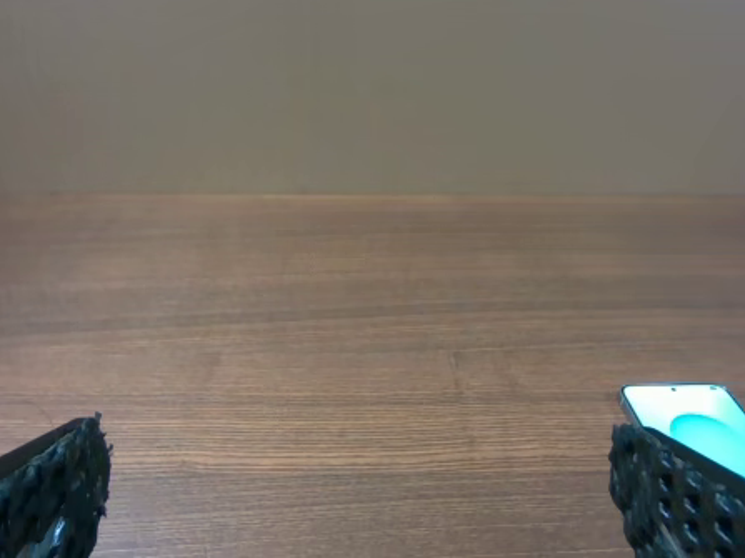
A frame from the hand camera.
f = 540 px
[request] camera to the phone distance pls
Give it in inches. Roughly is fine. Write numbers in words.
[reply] Thirteen inches.
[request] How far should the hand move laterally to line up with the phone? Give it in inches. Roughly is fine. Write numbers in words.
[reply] Right: eight inches.
